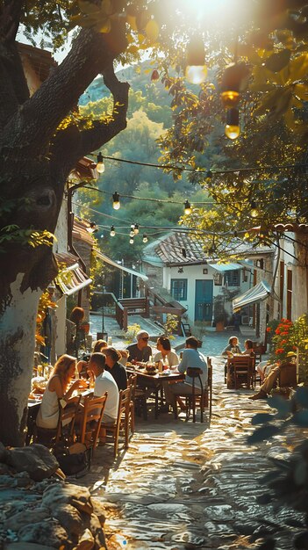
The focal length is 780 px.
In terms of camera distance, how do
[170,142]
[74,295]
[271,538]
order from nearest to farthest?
1. [271,538]
2. [170,142]
3. [74,295]

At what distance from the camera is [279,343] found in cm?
1814

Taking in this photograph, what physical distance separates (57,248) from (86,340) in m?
5.70

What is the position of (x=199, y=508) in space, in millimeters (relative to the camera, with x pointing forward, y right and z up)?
(8102, 474, -2423)

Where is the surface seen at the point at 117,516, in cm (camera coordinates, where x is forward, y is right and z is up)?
(766, -36, -237)

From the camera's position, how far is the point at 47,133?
836cm

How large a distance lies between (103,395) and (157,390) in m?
3.93

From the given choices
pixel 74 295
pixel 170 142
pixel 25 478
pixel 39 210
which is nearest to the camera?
pixel 25 478

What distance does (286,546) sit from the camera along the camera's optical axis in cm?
302

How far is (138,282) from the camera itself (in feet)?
165

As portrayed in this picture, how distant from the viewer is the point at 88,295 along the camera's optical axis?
26.0 meters

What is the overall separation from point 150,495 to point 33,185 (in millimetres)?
3619

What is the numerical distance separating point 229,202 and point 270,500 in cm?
1991

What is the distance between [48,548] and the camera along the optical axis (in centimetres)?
534

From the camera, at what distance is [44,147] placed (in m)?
8.47

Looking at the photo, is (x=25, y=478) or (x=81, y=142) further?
(x=81, y=142)

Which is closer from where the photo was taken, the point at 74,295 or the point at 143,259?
the point at 74,295

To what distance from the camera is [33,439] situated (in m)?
9.38

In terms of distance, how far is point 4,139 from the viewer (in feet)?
27.5

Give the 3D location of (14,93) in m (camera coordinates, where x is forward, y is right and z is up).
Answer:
(8.88, -1.59, 2.06)

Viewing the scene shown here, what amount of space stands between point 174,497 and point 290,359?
31.0ft

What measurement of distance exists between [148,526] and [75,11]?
6.51 meters

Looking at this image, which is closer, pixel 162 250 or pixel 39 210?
pixel 39 210
